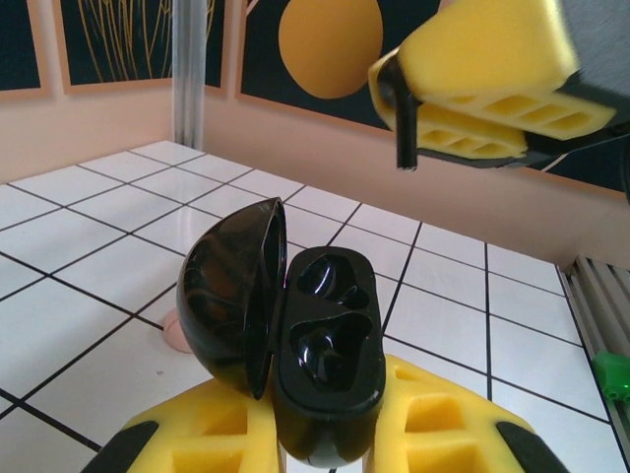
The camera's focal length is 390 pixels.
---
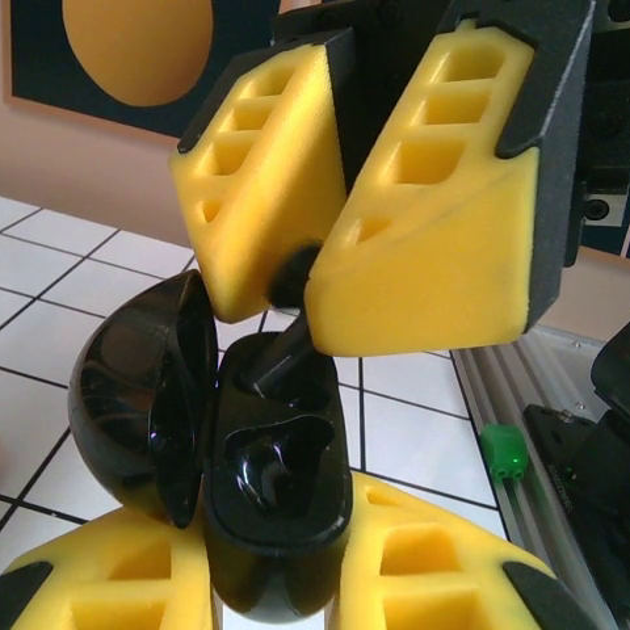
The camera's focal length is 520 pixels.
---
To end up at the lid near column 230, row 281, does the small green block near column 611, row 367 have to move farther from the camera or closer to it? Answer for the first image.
closer
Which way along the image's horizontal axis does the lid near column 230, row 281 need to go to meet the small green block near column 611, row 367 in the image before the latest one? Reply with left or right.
right
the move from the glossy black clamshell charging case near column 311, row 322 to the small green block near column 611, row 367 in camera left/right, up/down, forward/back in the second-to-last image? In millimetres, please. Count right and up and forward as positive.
[286, -107, 295]
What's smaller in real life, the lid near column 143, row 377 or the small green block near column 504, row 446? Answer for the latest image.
lid
